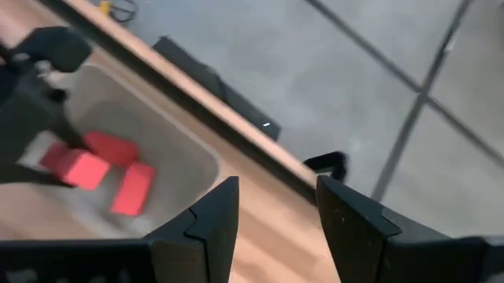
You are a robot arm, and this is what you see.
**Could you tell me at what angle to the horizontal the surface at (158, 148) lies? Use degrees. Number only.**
3

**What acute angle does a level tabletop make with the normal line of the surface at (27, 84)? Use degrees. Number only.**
22

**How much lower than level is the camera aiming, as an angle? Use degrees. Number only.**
70

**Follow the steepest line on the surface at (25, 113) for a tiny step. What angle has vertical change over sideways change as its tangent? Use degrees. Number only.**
65

